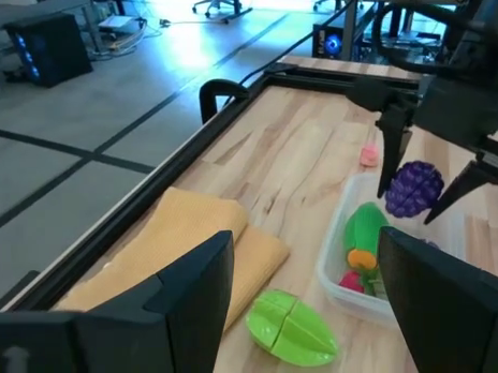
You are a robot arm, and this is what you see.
Question: Forward distance along the tool axis, fingertips to the green toy vegetable @ (367, 221) in centimeters? Roughly is fine. Just the number.
Answer: 22

Question: Does the end effector have to travel left to line up with the green toy vegetable @ (367, 221)?
Answer: no

